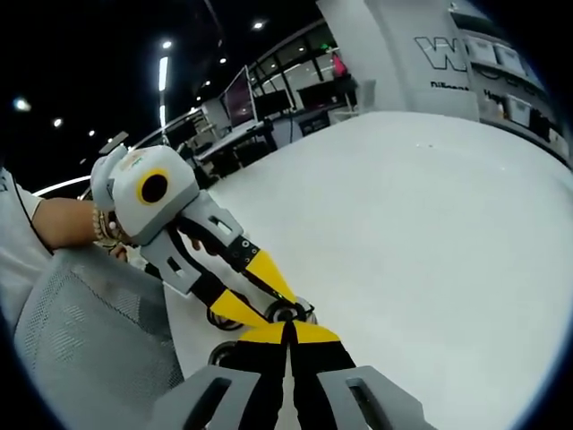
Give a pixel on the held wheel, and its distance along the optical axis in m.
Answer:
(285, 310), 0.138 m

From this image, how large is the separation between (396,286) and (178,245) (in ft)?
0.63

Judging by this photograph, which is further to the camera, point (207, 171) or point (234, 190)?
point (207, 171)

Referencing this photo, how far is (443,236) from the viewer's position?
0.15 metres

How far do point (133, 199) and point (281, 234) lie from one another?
0.18m

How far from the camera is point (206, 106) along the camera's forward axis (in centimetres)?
405.3

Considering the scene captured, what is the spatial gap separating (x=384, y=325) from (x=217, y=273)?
201 mm

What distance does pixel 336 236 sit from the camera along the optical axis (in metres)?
0.21

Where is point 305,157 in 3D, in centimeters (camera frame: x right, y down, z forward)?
(4.3, -18.1, 46.9)

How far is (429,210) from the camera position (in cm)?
19.1

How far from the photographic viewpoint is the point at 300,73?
2702 mm

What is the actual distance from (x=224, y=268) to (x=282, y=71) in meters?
4.13

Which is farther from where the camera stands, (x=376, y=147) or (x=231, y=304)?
(x=376, y=147)

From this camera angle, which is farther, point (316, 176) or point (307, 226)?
point (316, 176)

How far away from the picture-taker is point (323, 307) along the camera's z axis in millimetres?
151

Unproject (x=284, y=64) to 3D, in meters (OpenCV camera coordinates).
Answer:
(-0.096, -3.223, 2.756)

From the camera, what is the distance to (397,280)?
0.14 meters

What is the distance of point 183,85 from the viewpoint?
2.79m
